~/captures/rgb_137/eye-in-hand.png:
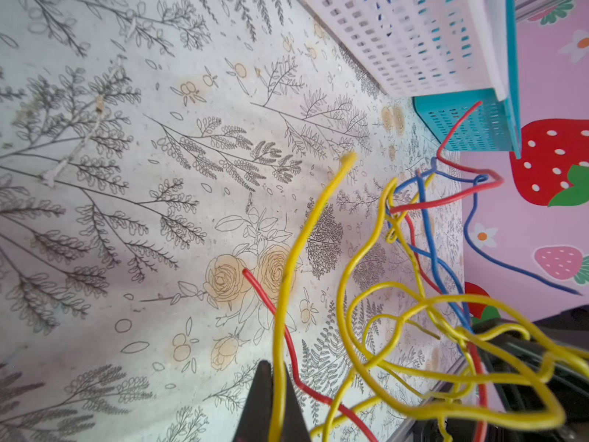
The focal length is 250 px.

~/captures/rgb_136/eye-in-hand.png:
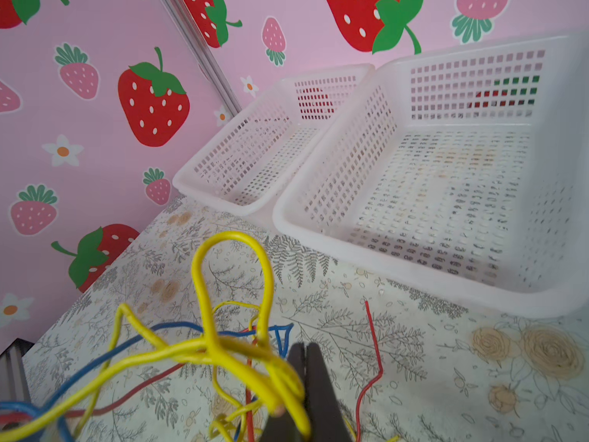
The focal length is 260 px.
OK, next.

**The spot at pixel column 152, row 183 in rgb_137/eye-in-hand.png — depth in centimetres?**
about 11.5 cm

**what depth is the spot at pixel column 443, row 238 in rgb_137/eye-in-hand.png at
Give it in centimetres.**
about 49.5 cm

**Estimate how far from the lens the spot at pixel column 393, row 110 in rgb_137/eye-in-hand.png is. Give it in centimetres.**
about 34.4 cm

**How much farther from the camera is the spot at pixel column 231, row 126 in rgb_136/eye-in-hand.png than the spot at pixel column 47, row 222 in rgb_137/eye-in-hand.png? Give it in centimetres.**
45.3 cm

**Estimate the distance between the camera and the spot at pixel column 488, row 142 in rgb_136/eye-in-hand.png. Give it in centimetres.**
about 35.5 cm

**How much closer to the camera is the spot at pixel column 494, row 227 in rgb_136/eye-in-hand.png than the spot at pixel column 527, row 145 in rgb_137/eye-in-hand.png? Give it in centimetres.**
33.3 cm

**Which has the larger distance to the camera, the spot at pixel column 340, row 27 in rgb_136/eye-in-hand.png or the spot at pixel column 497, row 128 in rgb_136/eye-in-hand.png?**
the spot at pixel column 340, row 27 in rgb_136/eye-in-hand.png

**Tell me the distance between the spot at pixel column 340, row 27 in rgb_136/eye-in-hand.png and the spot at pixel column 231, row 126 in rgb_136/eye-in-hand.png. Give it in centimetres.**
about 28.0 cm

